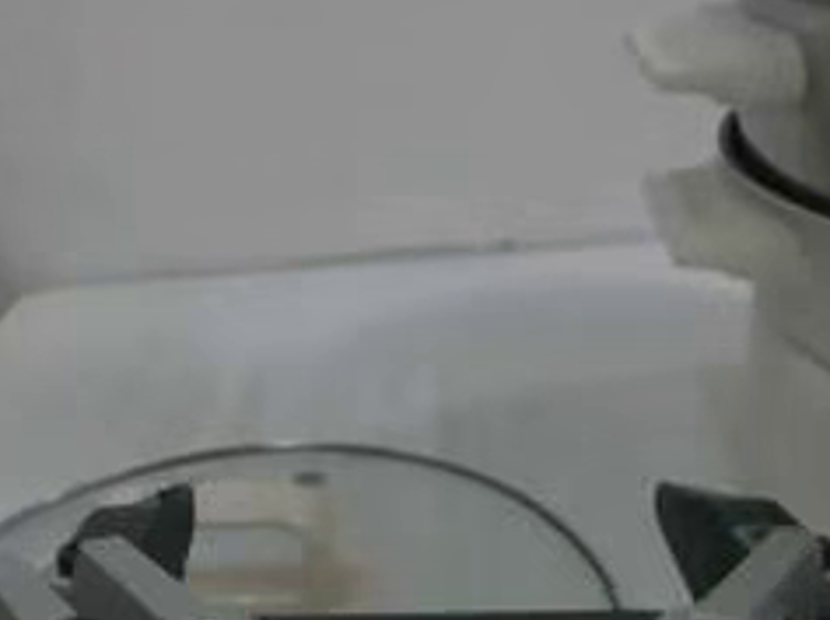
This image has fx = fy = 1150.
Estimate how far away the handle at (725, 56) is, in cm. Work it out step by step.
Actual size ≈ 5.2 cm
Edges: (635, 56), (800, 56)
Size in pixels = 800 - 635 = 165 px
Distance from the camera = focal length · actual size / size in pixels = 1150 · 5.2 / 165 = 36.2 cm
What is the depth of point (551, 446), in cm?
52.3
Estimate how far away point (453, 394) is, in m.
0.58
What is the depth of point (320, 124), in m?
0.72
